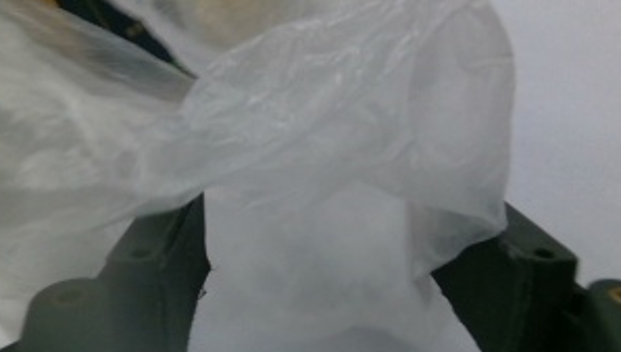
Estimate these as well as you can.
In camera coordinates, the point at (617, 42) has a depth of 19.9 cm.
The real-world distance between the point at (253, 228) and the point at (557, 280) is approximately 9.5 cm.
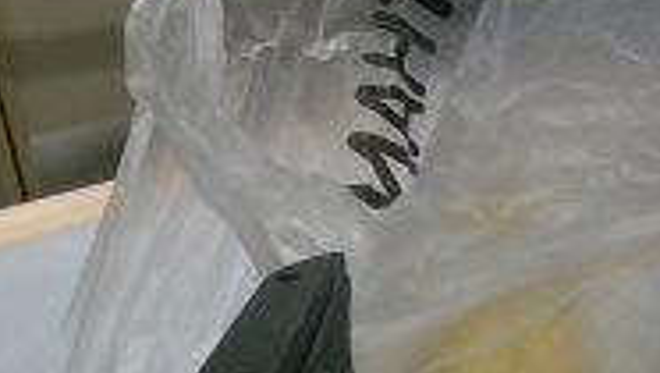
In camera coordinates, the point at (79, 62) has a depth of 153.1 cm.
The real-world distance between the point at (5, 23) and the point at (40, 115) is approximately 17.3 cm.
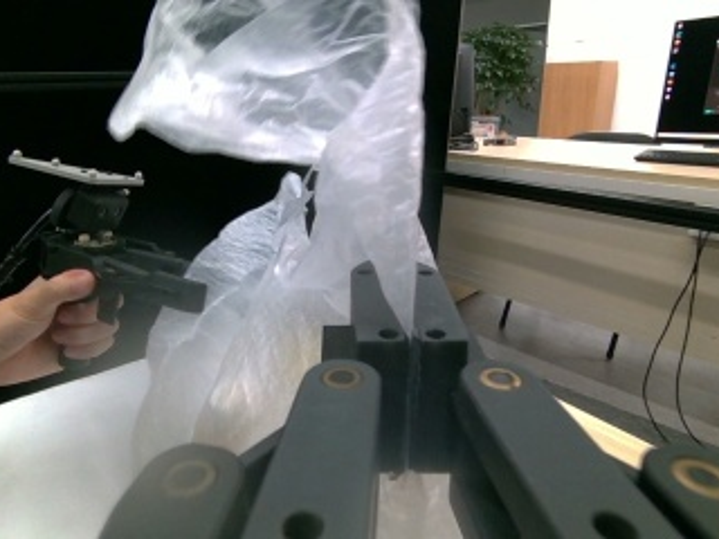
In camera coordinates, the point at (486, 32) has a depth of 389.8 cm.
The real-world distance between the point at (601, 48) and the point at (684, 234) is approximately 352.9 cm.
